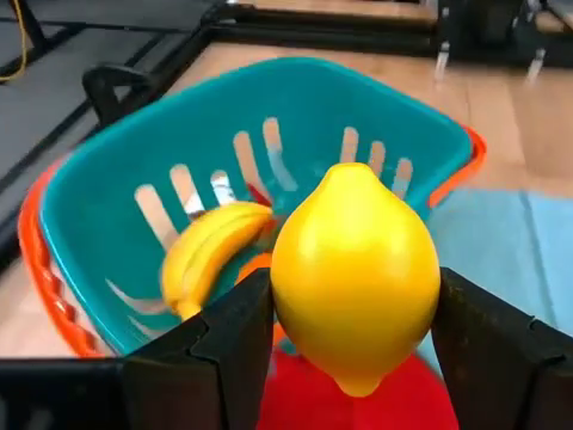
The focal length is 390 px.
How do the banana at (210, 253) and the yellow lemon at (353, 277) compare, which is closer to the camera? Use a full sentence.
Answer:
Between the banana at (210, 253) and the yellow lemon at (353, 277), the one closer to the camera is the yellow lemon.
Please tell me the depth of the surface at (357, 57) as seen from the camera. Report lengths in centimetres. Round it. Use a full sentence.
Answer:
The z-distance from the camera to the surface at (357, 57) is 48cm.
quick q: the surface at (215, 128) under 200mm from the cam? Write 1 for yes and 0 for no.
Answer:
0
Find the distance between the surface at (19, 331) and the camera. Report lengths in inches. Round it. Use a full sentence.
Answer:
From where the picture was taken, the surface at (19, 331) is about 10in away.
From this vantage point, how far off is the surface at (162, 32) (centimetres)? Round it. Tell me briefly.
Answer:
Measured from the camera, the surface at (162, 32) is 256cm away.
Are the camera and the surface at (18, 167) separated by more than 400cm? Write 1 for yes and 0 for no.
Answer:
0
